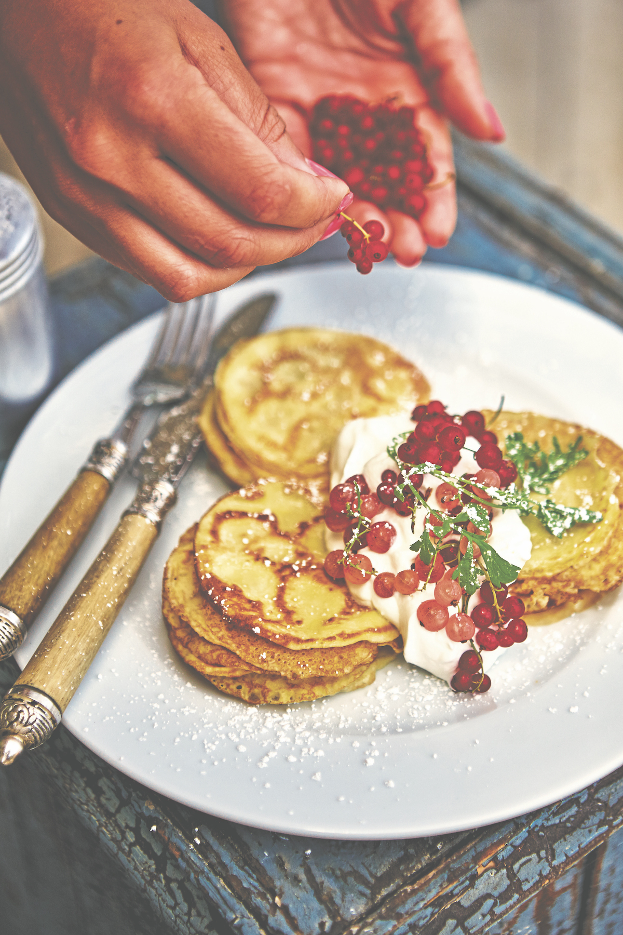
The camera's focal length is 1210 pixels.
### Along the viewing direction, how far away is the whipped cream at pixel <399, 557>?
46.6 centimeters.

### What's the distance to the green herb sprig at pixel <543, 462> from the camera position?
49.8 centimeters.

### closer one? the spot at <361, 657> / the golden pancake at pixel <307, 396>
The spot at <361, 657>.

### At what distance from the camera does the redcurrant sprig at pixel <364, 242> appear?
46.2 centimeters.

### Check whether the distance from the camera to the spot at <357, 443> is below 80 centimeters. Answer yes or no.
Yes.

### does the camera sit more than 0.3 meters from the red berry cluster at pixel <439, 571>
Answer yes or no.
Yes.

